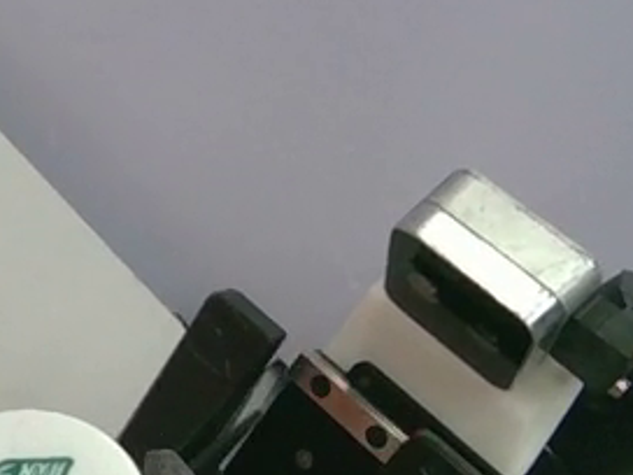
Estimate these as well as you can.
Q: the depth at the spot at pixel (492, 171)?
A. 325.9 centimeters
B. 661.0 centimeters
C. 79.2 centimeters
D. 160.7 centimeters
A: C
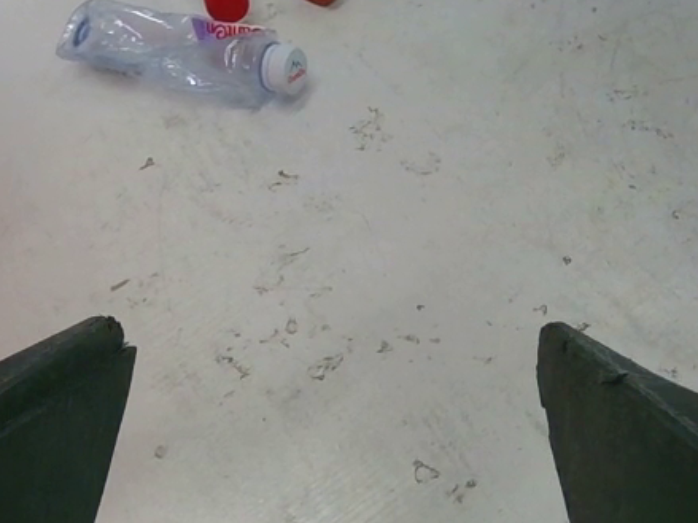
Q: the depth at the spot at pixel (250, 288)?
A. 21.3 centimeters
B. 41.8 centimeters
A: B
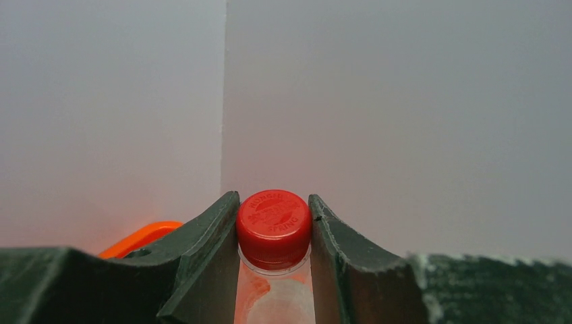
Q: the depth at the spot at pixel (217, 104)?
A. 53.1 centimeters
B. 28.2 centimeters
C. 100.0 centimeters
D. 188.3 centimeters
A: A
